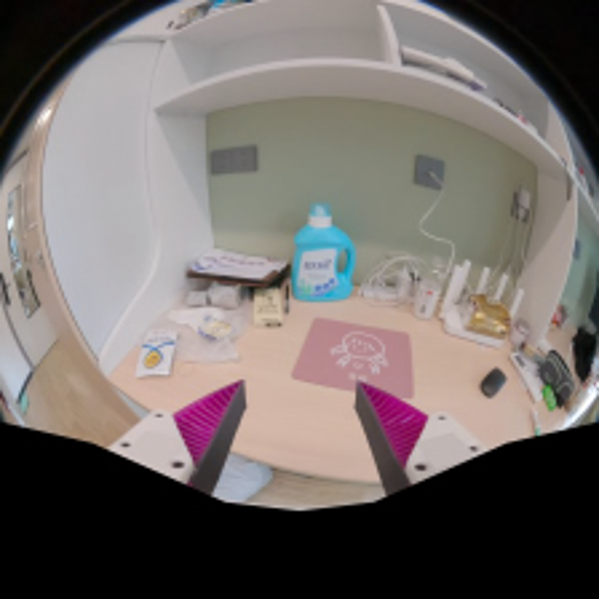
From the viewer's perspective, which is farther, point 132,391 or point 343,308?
point 343,308

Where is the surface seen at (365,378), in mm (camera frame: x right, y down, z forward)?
(137, 167, 459)

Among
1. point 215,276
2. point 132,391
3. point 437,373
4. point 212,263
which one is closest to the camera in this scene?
point 132,391

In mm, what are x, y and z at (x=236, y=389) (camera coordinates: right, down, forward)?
(-40, 57, 137)

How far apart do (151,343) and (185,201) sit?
1.419 feet

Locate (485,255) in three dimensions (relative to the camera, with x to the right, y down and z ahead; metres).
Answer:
(0.619, -0.145, 0.584)

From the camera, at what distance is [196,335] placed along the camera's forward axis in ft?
1.764

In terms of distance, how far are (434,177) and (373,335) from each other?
1.584 ft

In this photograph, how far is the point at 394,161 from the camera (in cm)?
53.6

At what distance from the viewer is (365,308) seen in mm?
667

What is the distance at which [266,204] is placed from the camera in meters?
0.701

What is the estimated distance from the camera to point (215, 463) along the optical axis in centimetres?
8.1

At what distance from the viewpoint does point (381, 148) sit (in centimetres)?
52.5

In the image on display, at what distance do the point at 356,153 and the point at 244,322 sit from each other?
1.837ft

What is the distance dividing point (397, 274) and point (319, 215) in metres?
0.313

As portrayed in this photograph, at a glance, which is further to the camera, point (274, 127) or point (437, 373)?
point (274, 127)

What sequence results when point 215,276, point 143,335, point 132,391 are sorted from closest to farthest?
point 132,391
point 143,335
point 215,276

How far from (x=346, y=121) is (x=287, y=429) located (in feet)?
2.479

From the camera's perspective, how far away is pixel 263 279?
629 millimetres

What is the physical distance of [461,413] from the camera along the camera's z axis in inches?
14.05

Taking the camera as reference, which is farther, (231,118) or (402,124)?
(231,118)

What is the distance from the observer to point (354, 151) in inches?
21.66

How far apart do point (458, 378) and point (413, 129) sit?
2.184ft
